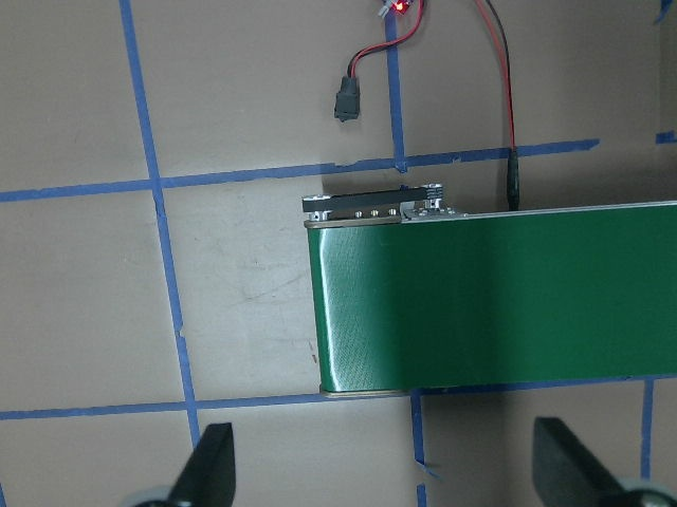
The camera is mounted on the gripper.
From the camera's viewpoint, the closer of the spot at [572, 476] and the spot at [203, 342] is the spot at [572, 476].
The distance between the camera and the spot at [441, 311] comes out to 42 cm.
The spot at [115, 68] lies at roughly 46 cm from the camera.
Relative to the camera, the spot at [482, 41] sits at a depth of 44 cm.
